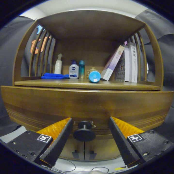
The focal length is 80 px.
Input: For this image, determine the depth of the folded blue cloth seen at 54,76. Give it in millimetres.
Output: 388 millimeters
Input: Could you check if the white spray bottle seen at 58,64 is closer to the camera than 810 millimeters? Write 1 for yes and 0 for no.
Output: 1
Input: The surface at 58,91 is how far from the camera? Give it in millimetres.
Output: 133 millimeters
